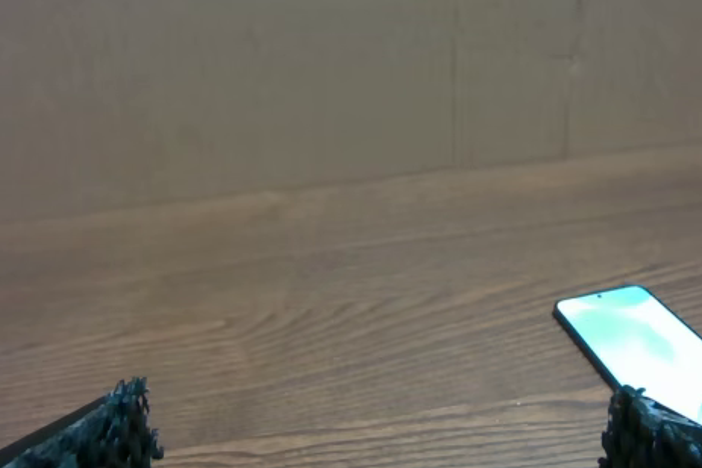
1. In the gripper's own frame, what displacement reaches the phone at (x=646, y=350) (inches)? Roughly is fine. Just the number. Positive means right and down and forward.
(7, 5, 7)
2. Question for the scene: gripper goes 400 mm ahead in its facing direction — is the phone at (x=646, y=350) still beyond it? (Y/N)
N
